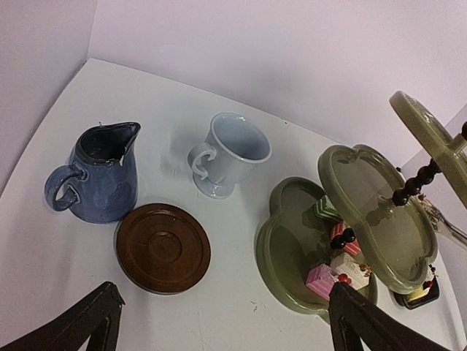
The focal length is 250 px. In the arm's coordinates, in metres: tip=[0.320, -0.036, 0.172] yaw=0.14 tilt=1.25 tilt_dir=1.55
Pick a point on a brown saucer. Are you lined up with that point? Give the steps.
Brown saucer: pixel (162, 248)
Going straight down, the gripper lands at: (151, 333)
Gap right in the image: about -0.003 m
Gap up in the image: about 0.095 m
Image right, in the arm's axes = (cos(yaw), sin(yaw)) = (cos(0.14), sin(0.14)) = (0.990, 0.140)
Image up, in the arm's axes = (-sin(yaw), cos(yaw)) = (-0.140, 0.990)
Move = gap right * image right + gap up * image up = -0.003 * (0.990, 0.140) + 0.095 * (-0.140, 0.990) = (-0.016, 0.094) m
New position = tip + move = (0.320, -0.036) + (-0.016, 0.094) = (0.304, 0.058) m
Length of the move = sqrt((-0.016)^2 + 0.094^2) = 0.095 m
Lined up (within 0.02 m)? 0.095 >= 0.02, so no
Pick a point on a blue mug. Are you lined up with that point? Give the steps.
Blue mug: pixel (103, 179)
Going straight down, the gripper lands at: (151, 333)
Gap right in the image: about -0.082 m
Gap up in the image: about 0.120 m
Image right, in the arm's axes = (cos(yaw), sin(yaw)) = (cos(0.14), sin(0.14)) = (0.990, 0.140)
Image up, in the arm's axes = (-sin(yaw), cos(yaw)) = (-0.140, 0.990)
Move = gap right * image right + gap up * image up = -0.082 * (0.990, 0.140) + 0.120 * (-0.140, 0.990) = (-0.098, 0.107) m
New position = tip + move = (0.320, -0.036) + (-0.098, 0.107) = (0.222, 0.071) m
Length of the move = sqrt((-0.098)^2 + 0.107^2) = 0.145 m
Lined up (within 0.02 m)? 0.145 >= 0.02, so no
